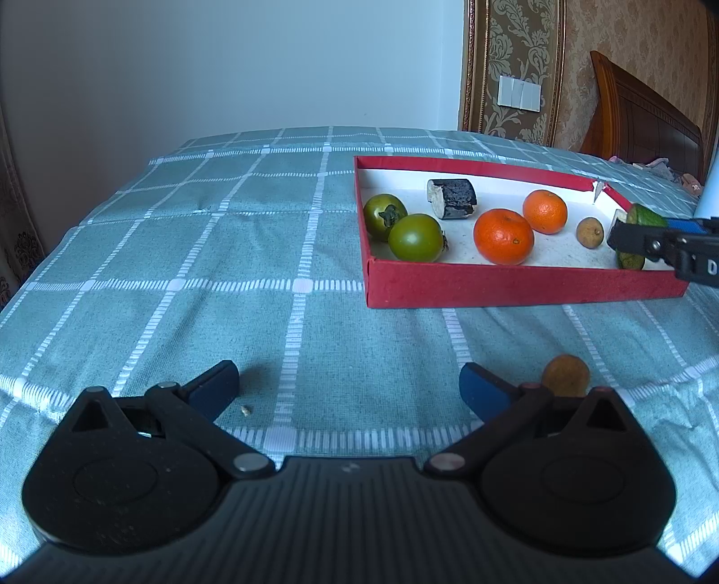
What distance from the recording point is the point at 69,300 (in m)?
0.195

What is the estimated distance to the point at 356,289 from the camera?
0.210m

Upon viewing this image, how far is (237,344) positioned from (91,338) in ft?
0.346

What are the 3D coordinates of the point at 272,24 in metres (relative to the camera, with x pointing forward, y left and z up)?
(0.593, 0.177, 0.609)

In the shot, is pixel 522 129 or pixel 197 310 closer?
pixel 197 310

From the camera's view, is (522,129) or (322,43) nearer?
(322,43)

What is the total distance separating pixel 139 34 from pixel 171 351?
2.669ft

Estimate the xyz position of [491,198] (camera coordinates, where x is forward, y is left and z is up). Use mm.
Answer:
(318, -148, 89)

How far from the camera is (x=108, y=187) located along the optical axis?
69.4cm

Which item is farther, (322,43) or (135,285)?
(322,43)

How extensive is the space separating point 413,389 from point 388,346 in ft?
0.094

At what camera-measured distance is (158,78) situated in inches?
23.19

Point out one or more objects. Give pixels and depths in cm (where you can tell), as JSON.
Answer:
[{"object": "small crumb", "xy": [245, 410], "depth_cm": 14.0}, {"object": "wooden headboard", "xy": [638, 117]}, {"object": "small brown longan", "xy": [590, 232], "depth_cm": 24.4}, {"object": "teal checked cloth", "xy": [202, 270], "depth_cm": 22.3}, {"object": "loose brown longan", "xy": [565, 375], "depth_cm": 12.9}]

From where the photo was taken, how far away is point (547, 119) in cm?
83.8

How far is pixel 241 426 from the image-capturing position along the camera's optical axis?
13.3 cm

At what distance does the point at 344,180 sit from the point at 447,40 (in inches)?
26.98

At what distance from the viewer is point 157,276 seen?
218mm

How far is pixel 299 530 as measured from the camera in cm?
4.2
